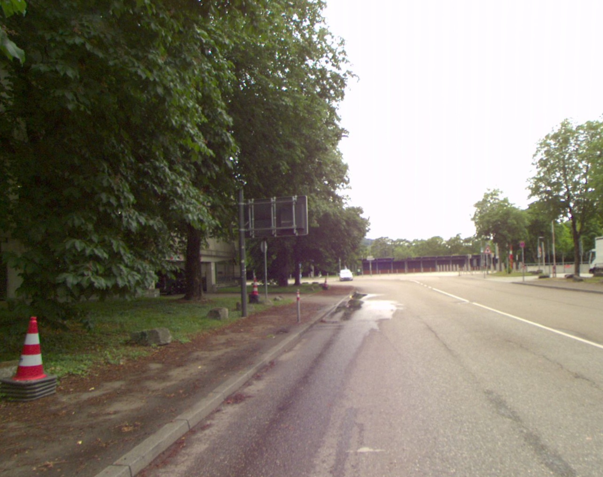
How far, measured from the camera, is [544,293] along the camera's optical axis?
19.7 meters

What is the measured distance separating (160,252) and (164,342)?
1.80m

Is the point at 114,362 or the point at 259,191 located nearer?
the point at 114,362

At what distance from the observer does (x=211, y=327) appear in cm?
1232

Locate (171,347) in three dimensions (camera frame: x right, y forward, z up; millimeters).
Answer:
(-2616, 9550, -2340)

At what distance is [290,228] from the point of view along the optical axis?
47.5 ft

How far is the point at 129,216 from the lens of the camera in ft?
28.2

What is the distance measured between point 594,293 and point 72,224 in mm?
20135

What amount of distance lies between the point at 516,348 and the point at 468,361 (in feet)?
4.81

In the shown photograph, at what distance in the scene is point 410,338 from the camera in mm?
9864

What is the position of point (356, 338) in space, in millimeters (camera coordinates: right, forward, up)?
(1468, 10595, -2531)

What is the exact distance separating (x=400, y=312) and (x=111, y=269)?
443 inches

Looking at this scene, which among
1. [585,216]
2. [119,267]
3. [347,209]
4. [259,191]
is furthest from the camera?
[347,209]

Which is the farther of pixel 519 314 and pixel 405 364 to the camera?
pixel 519 314

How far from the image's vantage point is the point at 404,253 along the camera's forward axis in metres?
75.1

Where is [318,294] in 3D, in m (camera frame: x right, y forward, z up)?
(1.46, 29.58, -3.88)

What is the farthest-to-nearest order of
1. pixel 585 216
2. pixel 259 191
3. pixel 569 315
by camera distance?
1. pixel 585 216
2. pixel 259 191
3. pixel 569 315

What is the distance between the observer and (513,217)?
43.6 meters

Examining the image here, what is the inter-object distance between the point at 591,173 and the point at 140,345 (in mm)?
25415

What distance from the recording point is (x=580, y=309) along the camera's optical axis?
42.8 ft

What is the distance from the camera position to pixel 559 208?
99.6ft

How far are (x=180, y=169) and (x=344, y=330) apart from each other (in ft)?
19.4

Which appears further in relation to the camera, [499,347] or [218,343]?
[218,343]
